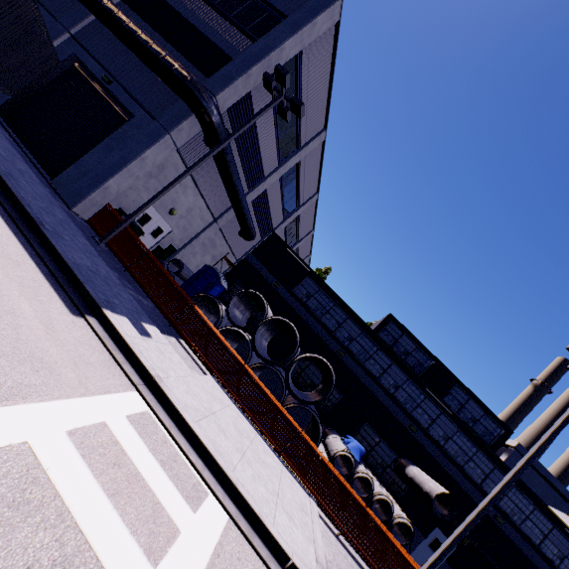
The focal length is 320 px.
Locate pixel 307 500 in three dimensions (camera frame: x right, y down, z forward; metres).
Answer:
(0.67, 6.49, 9.30)

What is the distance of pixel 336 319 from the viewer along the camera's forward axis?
20.8m

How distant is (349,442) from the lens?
47.5 feet

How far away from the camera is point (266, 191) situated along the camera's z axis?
23332mm

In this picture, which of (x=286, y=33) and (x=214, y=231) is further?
(x=214, y=231)

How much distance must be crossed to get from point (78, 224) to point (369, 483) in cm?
1567

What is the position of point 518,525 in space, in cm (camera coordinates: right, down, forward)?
(1278, 1322, 1736)

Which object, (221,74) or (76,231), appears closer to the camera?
(76,231)

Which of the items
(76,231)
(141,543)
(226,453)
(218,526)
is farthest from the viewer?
(76,231)

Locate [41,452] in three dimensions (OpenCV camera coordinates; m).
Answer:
(-2.59, 1.79, 3.22)

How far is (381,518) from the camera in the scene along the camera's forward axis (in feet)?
41.6

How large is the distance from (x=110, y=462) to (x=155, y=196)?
36.2 feet

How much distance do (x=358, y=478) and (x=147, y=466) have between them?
1337 centimetres

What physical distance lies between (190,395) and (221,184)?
14.2 meters

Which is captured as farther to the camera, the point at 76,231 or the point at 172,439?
the point at 76,231

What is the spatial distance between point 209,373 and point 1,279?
7.61 m

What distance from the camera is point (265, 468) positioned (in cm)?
829

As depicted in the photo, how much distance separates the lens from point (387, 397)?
19.2 meters

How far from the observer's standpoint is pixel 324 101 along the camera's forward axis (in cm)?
2028

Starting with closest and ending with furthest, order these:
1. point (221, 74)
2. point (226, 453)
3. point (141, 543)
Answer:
point (141, 543), point (226, 453), point (221, 74)

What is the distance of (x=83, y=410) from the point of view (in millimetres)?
4299

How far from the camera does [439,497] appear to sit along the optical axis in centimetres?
1435

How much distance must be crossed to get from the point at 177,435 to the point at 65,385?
239 centimetres
